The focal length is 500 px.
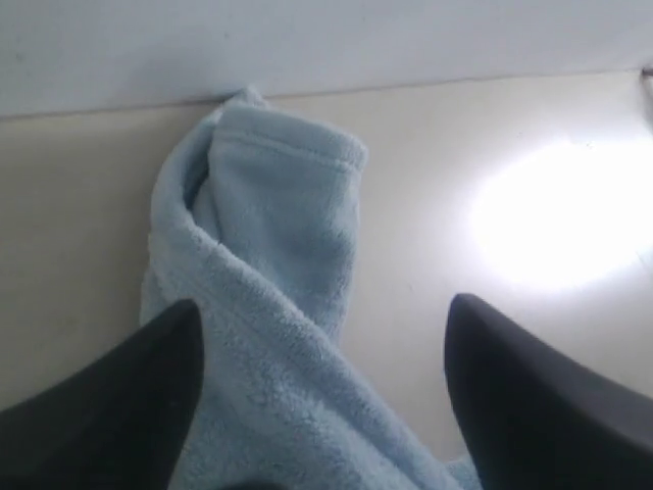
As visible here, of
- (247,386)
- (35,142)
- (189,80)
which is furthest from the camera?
(189,80)

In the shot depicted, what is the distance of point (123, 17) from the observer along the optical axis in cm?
22.6

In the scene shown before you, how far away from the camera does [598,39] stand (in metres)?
0.677

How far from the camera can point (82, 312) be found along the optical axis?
0.738ft

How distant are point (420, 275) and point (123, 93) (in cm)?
23.3

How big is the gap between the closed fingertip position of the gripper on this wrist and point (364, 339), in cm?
19.8

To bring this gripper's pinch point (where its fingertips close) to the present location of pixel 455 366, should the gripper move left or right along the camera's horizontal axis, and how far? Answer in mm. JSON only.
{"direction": "right", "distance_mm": 28}

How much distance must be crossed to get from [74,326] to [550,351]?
20.0cm

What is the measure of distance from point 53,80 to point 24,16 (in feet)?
0.152

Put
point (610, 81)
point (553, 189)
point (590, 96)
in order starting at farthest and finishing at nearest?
point (610, 81) > point (590, 96) > point (553, 189)

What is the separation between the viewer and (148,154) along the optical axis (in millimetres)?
283

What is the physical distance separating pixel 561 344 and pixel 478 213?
13.6 centimetres

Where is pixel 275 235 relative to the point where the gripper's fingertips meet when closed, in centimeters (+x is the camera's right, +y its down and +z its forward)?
(-2.6, -2.5, 13.3)

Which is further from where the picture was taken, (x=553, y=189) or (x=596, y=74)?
(x=596, y=74)

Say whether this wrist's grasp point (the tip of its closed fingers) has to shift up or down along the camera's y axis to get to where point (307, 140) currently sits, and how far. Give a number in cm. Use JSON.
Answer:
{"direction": "up", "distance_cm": 7.2}

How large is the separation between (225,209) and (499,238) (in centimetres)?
30.0

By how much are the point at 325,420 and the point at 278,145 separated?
12.9 cm

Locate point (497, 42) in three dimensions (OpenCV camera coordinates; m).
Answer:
(0.174, -0.180, 0.508)

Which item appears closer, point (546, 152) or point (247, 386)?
point (247, 386)

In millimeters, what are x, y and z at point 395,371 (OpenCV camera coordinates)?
(45, 94, 317)

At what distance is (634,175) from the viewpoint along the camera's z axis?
0.780 m

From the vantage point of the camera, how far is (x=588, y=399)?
0.072 meters

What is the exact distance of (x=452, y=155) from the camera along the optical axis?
1.581ft

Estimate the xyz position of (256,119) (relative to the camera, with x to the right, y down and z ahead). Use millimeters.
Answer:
(-34, -52, 254)

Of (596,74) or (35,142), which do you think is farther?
(596,74)

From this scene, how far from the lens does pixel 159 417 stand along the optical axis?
0.090 metres

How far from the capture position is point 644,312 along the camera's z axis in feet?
1.928
